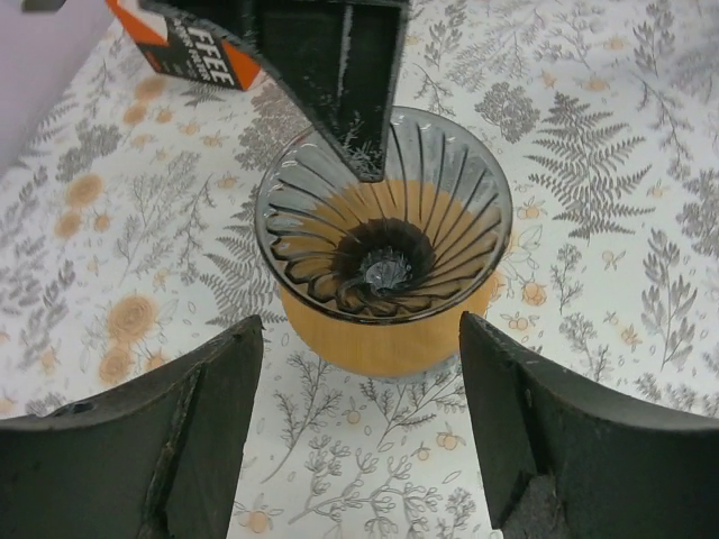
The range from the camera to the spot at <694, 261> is 325 millimetres.
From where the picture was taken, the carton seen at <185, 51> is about 460 millimetres away.
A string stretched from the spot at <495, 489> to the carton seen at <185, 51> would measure 504 millimetres.
